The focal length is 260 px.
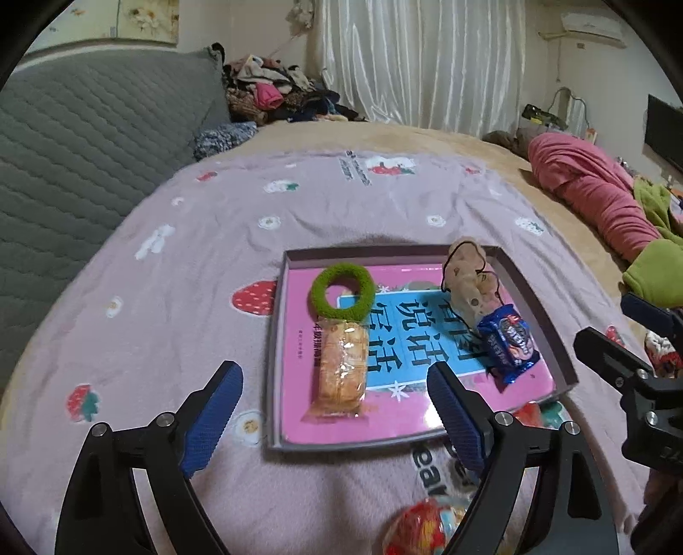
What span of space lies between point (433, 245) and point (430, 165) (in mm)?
453

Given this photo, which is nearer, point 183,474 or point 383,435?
point 183,474

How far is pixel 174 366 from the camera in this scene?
0.744 ft

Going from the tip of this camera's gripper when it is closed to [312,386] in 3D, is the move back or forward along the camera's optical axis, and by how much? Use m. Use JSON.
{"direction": "forward", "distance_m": 0.096}

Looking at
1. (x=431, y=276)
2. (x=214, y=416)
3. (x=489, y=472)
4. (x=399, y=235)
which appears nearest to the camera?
(x=489, y=472)

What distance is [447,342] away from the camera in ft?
0.843

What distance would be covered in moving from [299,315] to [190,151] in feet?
3.174

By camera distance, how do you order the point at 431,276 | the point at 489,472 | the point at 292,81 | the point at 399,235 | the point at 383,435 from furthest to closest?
the point at 292,81 → the point at 399,235 → the point at 431,276 → the point at 383,435 → the point at 489,472

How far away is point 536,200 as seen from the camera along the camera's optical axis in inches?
22.32

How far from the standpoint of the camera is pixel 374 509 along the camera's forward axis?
0.148 meters

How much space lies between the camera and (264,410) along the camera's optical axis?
0.687ft

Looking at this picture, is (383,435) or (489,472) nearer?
(489,472)

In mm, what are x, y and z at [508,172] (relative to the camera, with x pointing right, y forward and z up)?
(626, 745, 441)

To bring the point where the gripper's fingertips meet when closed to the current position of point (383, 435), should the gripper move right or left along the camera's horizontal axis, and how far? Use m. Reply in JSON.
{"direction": "right", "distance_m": 0.039}

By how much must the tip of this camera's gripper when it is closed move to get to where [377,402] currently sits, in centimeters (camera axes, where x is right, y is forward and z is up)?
(3.5, 8.5, -6.2)

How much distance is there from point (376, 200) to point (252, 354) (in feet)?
1.142

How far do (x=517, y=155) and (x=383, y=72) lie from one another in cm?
139.6

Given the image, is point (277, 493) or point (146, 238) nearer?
point (277, 493)

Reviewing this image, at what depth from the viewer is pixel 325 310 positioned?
0.268 metres

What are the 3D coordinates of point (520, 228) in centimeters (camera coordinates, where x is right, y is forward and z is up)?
(36.4, 42.2, 12.8)

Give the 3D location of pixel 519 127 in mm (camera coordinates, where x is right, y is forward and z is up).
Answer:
(2053, 1990, 1864)

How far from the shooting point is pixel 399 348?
0.254 meters

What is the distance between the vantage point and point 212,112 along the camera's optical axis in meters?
0.981

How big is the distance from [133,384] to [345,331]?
23.1 centimetres

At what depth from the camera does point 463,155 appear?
0.832 metres

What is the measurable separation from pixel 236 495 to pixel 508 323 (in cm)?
29.6

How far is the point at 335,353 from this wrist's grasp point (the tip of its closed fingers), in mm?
90
